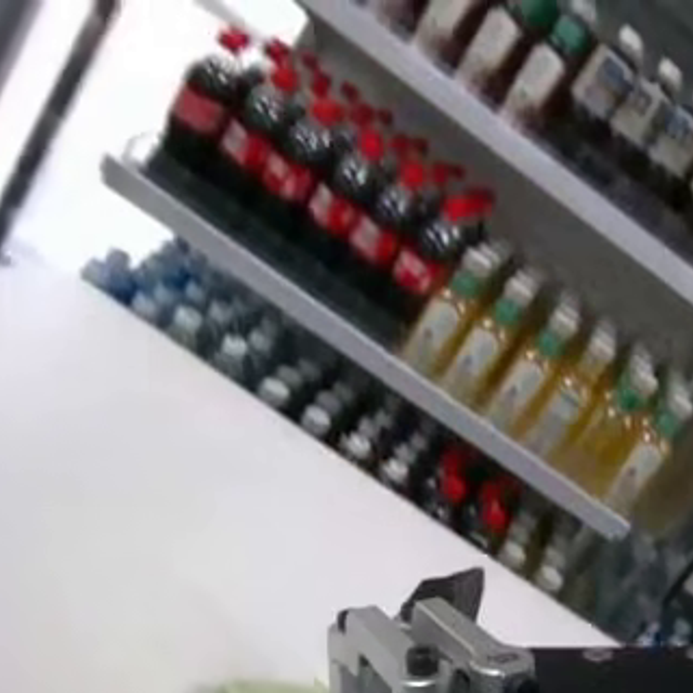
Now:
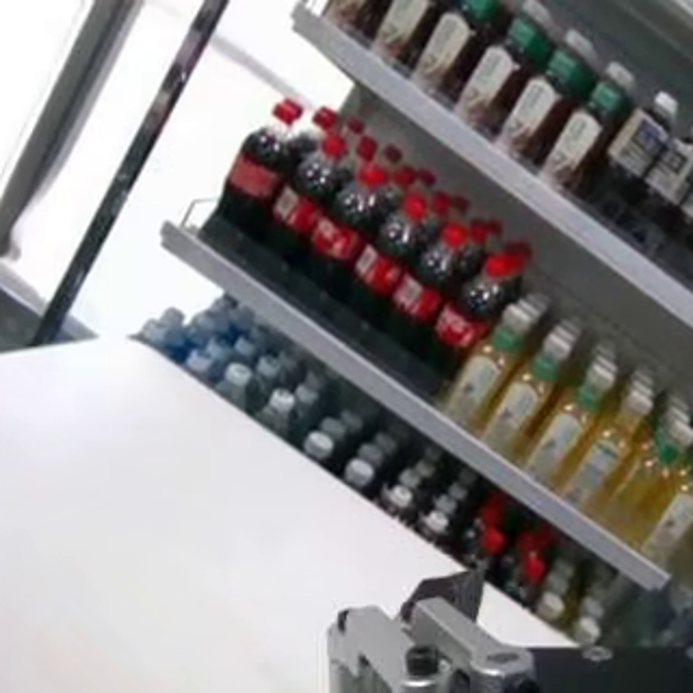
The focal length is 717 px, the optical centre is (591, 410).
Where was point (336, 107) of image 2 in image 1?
[289, 39]
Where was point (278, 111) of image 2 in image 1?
[223, 39]
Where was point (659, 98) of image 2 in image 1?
[623, 33]
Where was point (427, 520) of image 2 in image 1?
[387, 469]
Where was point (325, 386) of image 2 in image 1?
[281, 333]
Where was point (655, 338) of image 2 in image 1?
[620, 289]
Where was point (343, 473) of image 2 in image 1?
[300, 419]
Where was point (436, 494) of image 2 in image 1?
[395, 443]
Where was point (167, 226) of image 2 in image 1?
[107, 159]
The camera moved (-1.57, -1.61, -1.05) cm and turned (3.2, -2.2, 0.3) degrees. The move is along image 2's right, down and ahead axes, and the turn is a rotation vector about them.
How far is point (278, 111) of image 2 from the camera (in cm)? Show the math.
Match in image 1: (223, 39)
Lens distortion: small
Corrected for the turn = (223, 39) rotated by (-3.2, 2.2, -0.3) degrees = (264, 96)
Disparity in y = 96 - 111 = -15 px
Pixels from centre = 96 - 410 = -314 px
Depth = (focal length · move down - pixels from centre · move ahead) / disparity = (717 · (-1.61) - (-314) · (-1.05)) / (-15) = (-1154.37 - 329.7) / (-15) = -1484.07 / (-15) = 98.9 cm
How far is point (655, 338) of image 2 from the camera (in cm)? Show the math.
Match in image 1: (620, 289)
Lens distortion: small
Corrected for the turn = (620, 289) rotated by (-3.2, 2.2, -0.3) degrees = (647, 329)
Disparity in y = 329 - 338 = -9 px, too small to triangulate
Estimated depth ≈ 134.3 cm
